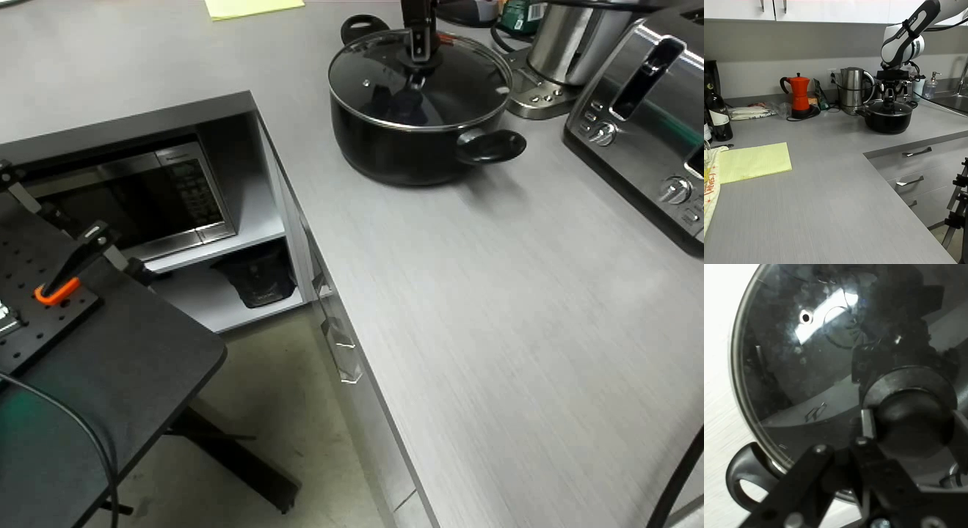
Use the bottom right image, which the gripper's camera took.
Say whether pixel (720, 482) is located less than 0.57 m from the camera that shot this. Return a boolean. true
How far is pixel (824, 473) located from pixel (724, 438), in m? approximately 0.321 m
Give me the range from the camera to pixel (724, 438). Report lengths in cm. approximately 39.0 cm
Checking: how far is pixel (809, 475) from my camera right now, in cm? approximately 10.2 cm
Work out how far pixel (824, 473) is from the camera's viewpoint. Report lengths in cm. approximately 10.7 cm
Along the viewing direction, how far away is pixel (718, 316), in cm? approximately 30.0 cm
